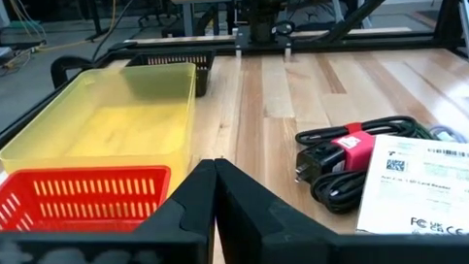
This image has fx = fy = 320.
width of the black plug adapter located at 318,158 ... 32 millimetres
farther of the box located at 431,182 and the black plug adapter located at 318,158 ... the black plug adapter
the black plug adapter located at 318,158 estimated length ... 51 millimetres
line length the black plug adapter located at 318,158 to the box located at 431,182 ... 90 millimetres
